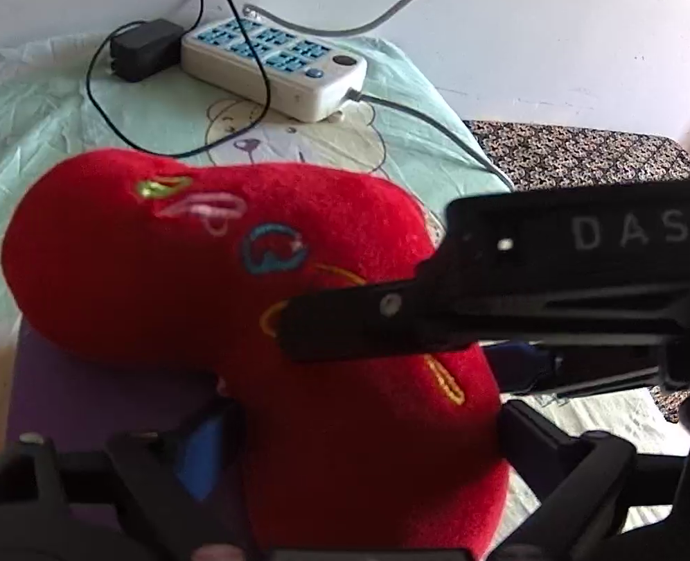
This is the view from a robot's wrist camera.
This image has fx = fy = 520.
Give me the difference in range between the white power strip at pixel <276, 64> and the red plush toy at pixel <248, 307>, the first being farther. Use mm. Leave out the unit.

269

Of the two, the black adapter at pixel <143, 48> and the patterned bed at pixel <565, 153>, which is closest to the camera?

black adapter

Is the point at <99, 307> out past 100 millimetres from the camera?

Yes

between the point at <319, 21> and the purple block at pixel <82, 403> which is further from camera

point at <319, 21>

